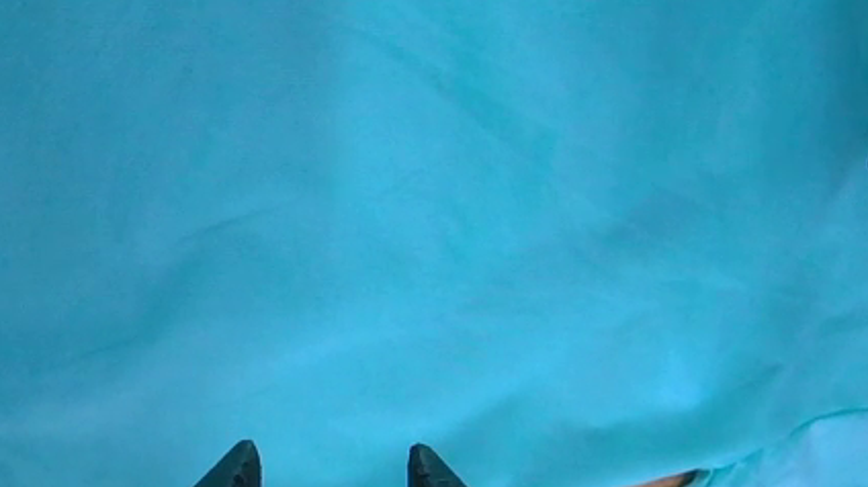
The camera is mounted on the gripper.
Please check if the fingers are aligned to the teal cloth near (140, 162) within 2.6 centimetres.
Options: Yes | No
No
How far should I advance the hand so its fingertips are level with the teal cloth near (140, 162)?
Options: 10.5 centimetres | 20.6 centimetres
10.5 centimetres
